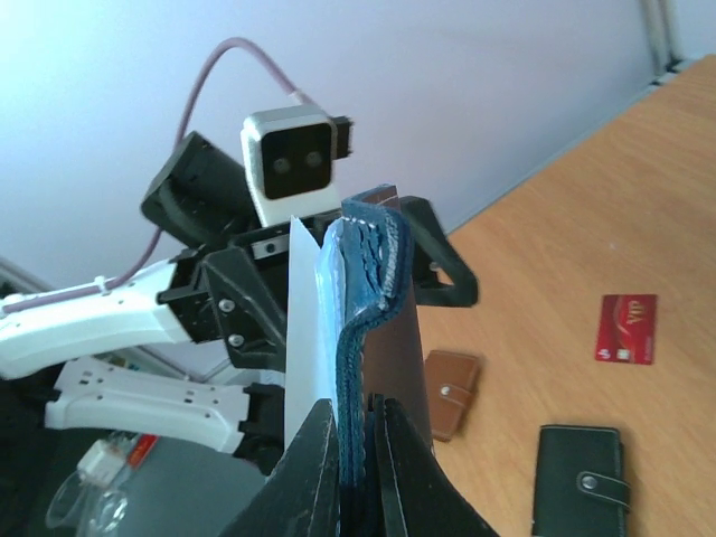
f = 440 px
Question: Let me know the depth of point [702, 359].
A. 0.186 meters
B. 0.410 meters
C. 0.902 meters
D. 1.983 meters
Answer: B

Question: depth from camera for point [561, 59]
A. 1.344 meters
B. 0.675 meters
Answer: B

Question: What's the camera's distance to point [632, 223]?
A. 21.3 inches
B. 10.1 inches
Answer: A

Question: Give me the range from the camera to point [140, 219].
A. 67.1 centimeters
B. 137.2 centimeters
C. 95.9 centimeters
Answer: A

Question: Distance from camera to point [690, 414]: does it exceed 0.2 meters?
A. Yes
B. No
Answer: A

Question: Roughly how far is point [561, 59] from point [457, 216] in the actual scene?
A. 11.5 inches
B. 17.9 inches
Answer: A

